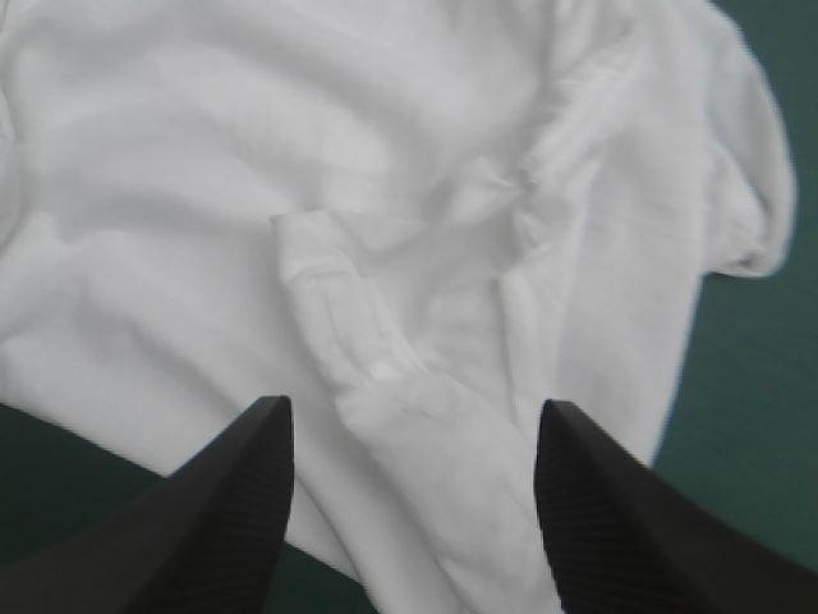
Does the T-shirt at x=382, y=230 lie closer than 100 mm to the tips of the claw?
no
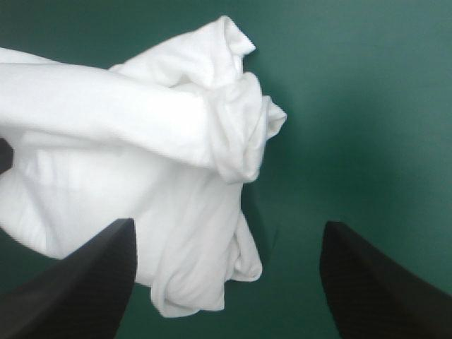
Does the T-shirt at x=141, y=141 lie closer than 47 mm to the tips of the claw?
no
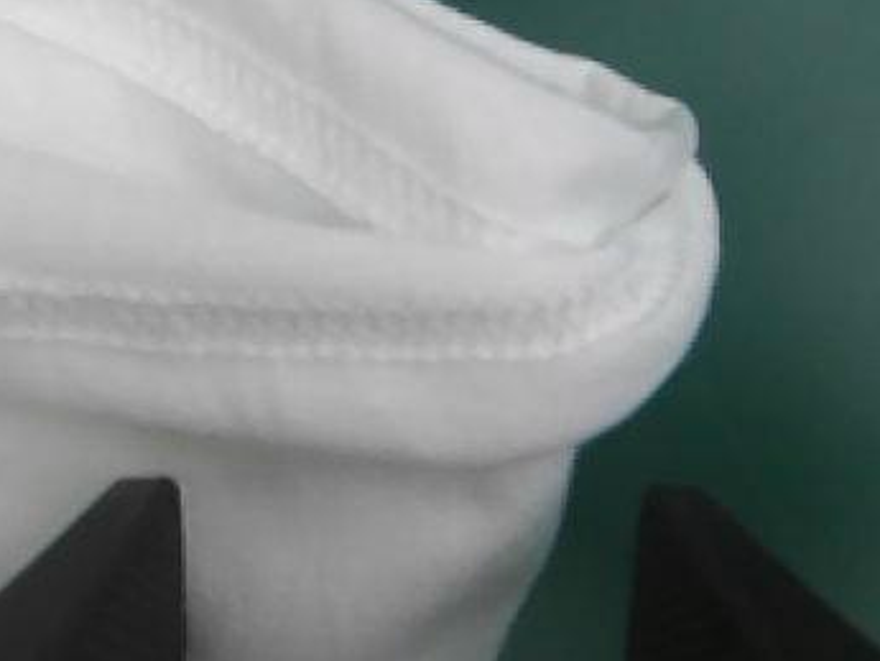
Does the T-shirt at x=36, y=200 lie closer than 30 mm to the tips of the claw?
no
